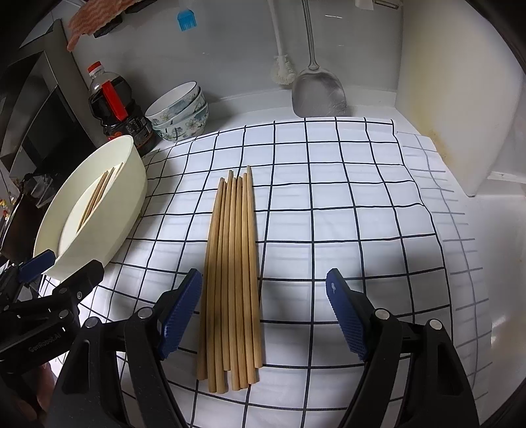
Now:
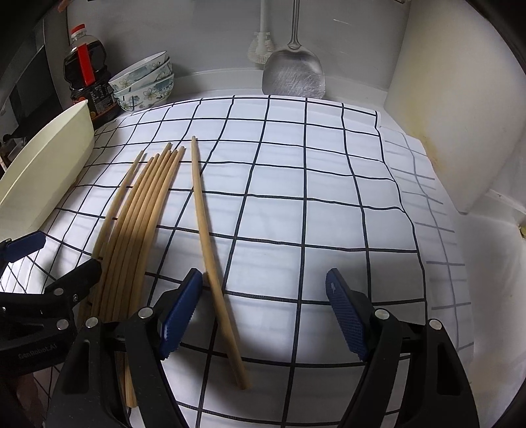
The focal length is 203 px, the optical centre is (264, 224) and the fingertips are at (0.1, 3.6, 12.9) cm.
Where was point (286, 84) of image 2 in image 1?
[313, 104]
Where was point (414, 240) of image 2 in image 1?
[432, 225]
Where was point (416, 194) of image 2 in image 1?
[431, 188]
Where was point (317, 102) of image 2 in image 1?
[345, 120]
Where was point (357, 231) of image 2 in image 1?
[392, 226]
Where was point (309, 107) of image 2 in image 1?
[339, 125]
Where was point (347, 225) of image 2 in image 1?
[385, 221]
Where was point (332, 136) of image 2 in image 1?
[362, 149]
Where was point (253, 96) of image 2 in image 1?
[291, 120]
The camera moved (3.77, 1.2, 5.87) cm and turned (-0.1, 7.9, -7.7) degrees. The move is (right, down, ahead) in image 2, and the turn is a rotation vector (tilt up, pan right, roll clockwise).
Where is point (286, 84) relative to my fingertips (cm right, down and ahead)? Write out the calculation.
In image 1: (313, 104)
Lens distortion: too large to triangulate
Depth by eye ≈ 23.3 cm
Right of the camera ≈ 3.0 cm
Down from the camera ≈ -19.5 cm
Offset = (right, down, depth) − fingertips = (3.0, -19.5, 23.3) − (0.1, 3.6, 12.9) = (2.9, -23.1, 10.4) cm
Is that point where the fingertips would close? no
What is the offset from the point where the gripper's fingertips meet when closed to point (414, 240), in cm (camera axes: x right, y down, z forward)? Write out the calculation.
In image 1: (432, 225)
Lens distortion: too large to triangulate
Depth by eye ≈ 12.9 cm
Right of the camera ≈ 12.0 cm
Down from the camera ≈ 1.2 cm
Offset = (right, down, depth) − fingertips = (12.0, 1.2, 12.9) − (0.1, 3.6, 12.9) = (11.9, -2.4, 0.0) cm
Is that point where the fingertips would close? no
